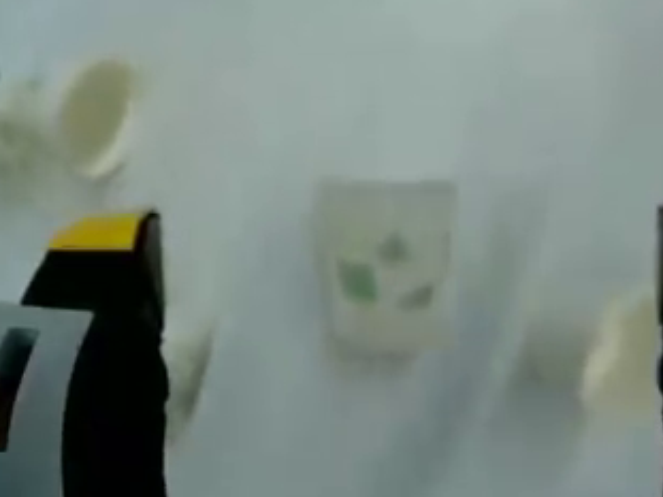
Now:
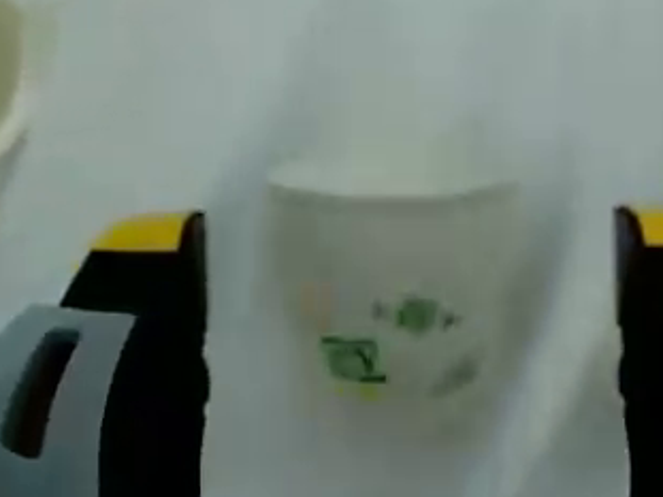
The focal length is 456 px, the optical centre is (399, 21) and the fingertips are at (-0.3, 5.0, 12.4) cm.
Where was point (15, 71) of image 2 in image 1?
[123, 113]
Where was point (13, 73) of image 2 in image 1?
[121, 114]
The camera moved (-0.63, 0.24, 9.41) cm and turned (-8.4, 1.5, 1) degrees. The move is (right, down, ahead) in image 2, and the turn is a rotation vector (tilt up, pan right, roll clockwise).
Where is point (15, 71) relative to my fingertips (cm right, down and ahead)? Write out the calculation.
Same point in image 1: (123, 113)
Lens distortion: too large to triangulate
Depth by eye ≈ 15.2 cm
Right of the camera ≈ -17.5 cm
Down from the camera ≈ 2.3 cm
Offset = (right, down, depth) − fingertips = (-17.5, 2.3, 15.2) − (-0.3, 5.0, 12.4) = (-17.2, -2.7, 2.8) cm
Between the fingers? no
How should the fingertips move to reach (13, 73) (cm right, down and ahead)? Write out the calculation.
Same point in image 1: (121, 114)
Lens distortion: too large to triangulate
Depth by eye ≈ 15.1 cm
Right of the camera ≈ -17.6 cm
Down from the camera ≈ 2.4 cm
Offset = (right, down, depth) − fingertips = (-17.6, 2.4, 15.1) − (-0.3, 5.0, 12.4) = (-17.3, -2.6, 2.7) cm
Between the fingers? no
